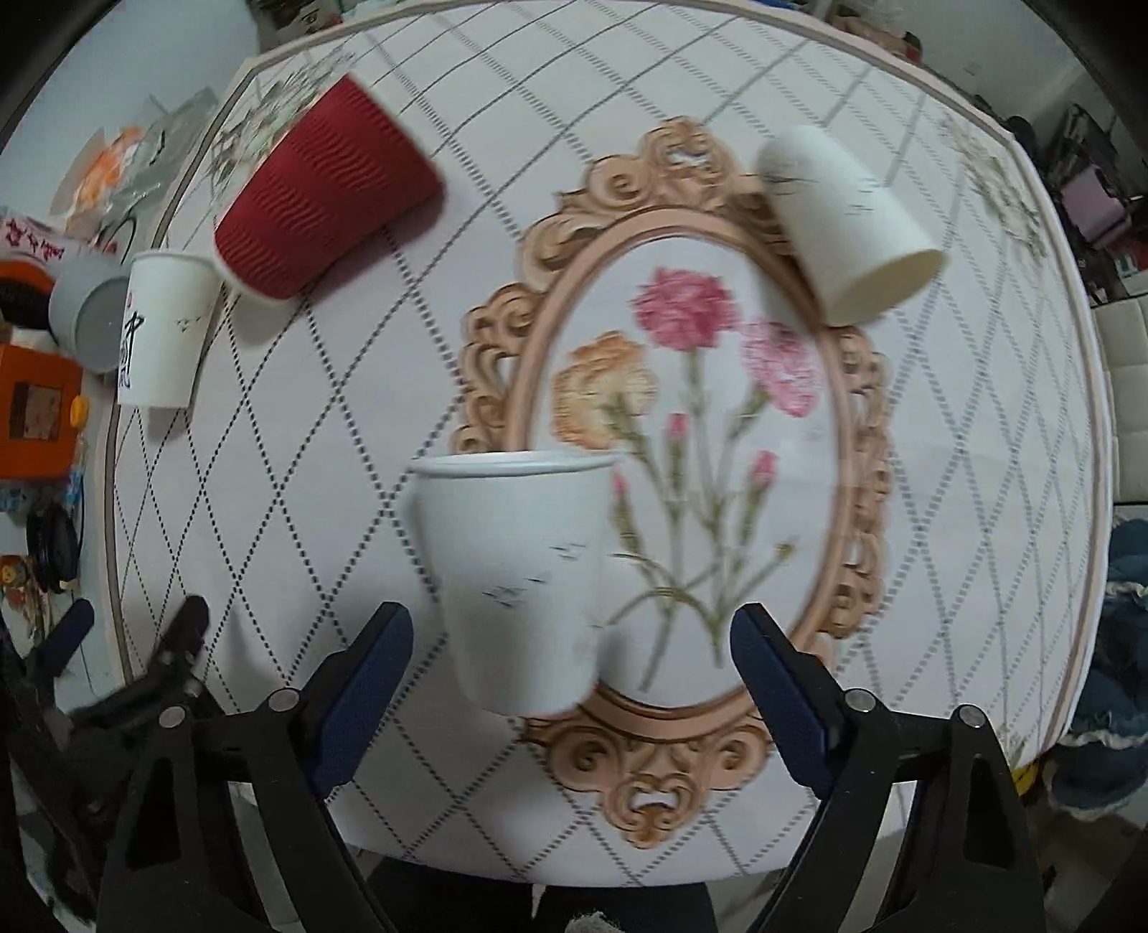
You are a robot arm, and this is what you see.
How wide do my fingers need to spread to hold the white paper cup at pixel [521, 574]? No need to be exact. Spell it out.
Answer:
Six centimetres
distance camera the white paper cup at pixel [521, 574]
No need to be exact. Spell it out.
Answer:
Thirteen centimetres
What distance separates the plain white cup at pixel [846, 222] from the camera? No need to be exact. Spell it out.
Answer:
Thirteen centimetres
